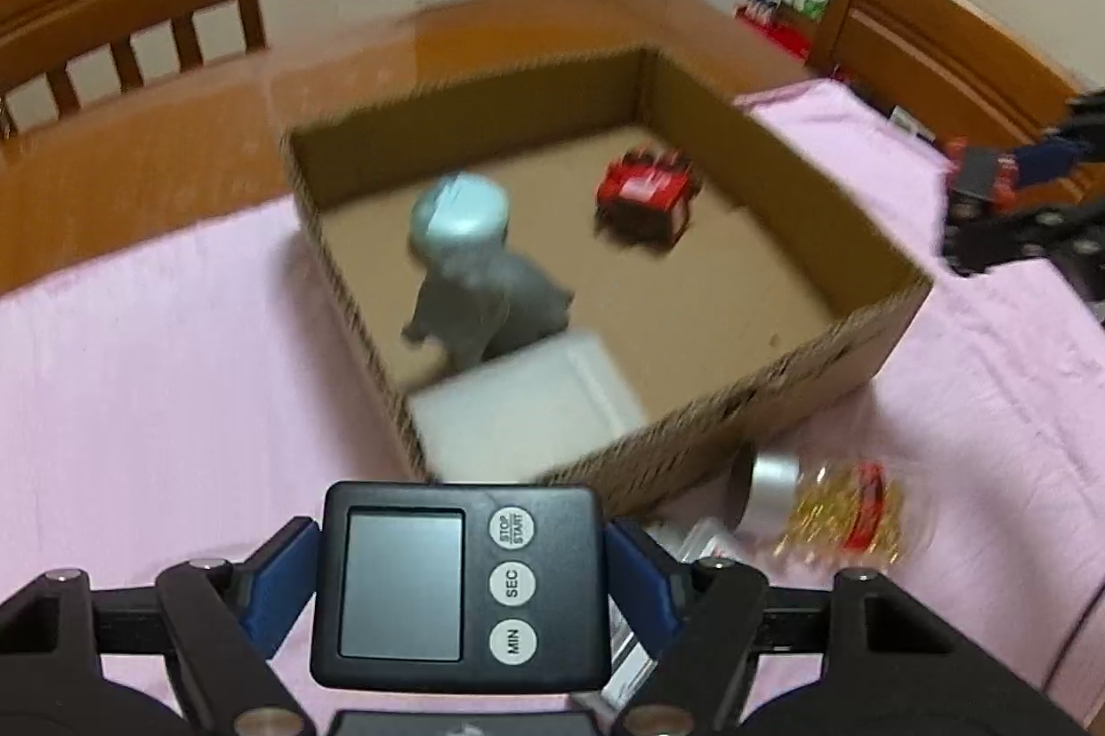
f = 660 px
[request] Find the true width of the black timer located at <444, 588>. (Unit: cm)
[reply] 5.6 cm
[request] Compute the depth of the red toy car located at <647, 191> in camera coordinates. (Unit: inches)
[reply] 13.1 in
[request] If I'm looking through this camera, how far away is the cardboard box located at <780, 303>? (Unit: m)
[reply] 0.325 m
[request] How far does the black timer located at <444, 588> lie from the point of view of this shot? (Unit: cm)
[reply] 12.1 cm
